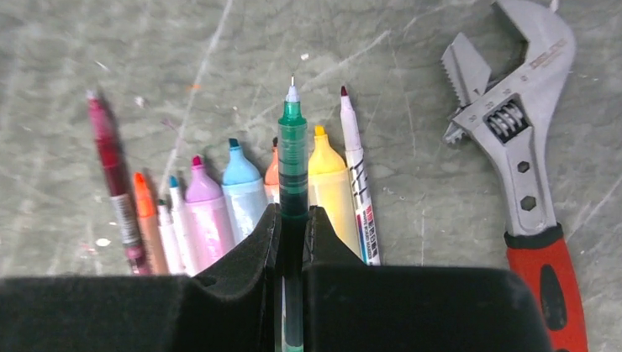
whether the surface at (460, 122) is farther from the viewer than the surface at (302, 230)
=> Yep.
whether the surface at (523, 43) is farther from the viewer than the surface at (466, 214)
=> Nope.
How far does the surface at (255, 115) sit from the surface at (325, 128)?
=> About 41mm apart.
